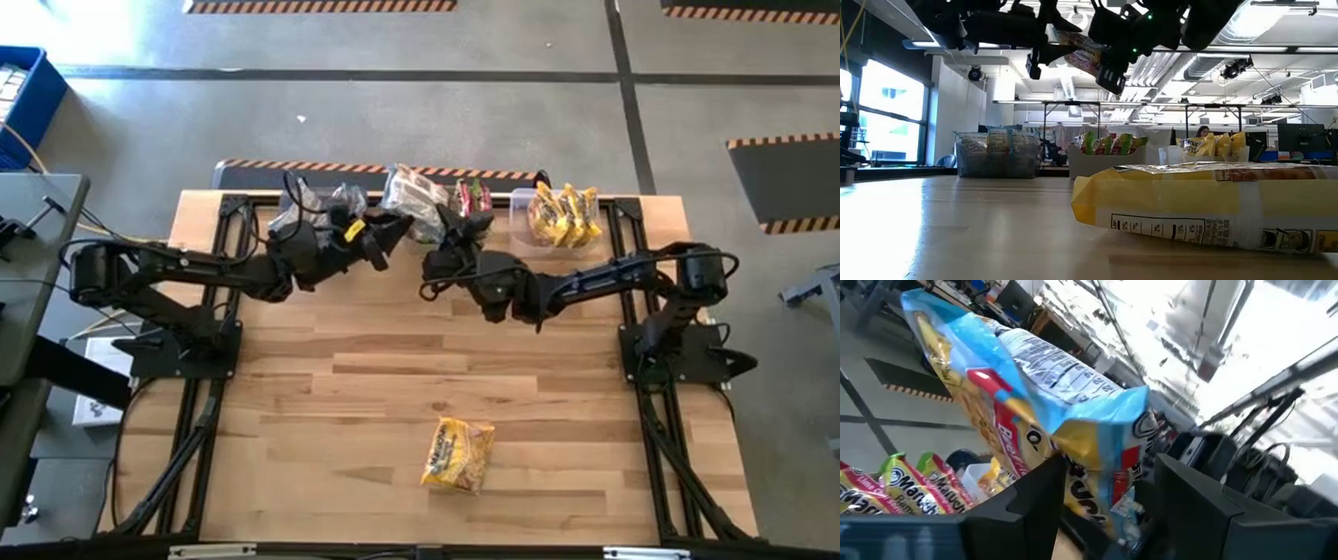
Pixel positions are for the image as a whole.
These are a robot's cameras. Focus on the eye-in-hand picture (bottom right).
In the depth comparison of point (1088, 346) and the blue-and-yellow packet at (1035, 397), the closer one is the blue-and-yellow packet at (1035, 397).
Seen from the camera, point (1075, 299) lies at a depth of 16.5 ft.
The distance from the camera to point (1320, 474) is 13.4 ft.
In this image, the depth of point (1037, 424) is roughly 0.3 ft.
Measured from the camera, point (1268, 317) is 9.2 ft away.
